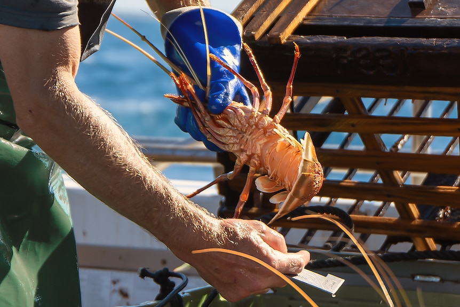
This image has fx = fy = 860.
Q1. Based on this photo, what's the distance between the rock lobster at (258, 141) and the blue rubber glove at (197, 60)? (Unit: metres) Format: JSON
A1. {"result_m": 0.16}

